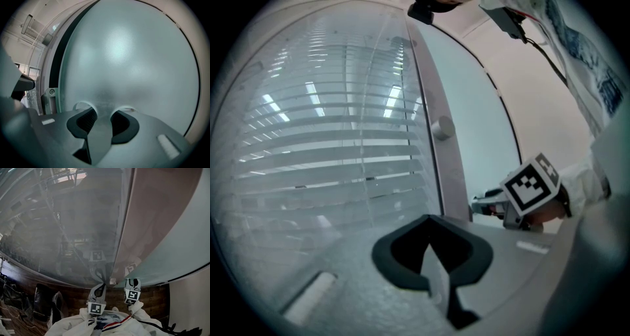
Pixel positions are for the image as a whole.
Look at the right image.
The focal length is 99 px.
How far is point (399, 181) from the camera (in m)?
0.103
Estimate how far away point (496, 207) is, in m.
0.157
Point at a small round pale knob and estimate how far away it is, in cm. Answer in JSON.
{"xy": [442, 129], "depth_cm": 10.7}
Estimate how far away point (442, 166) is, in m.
0.116
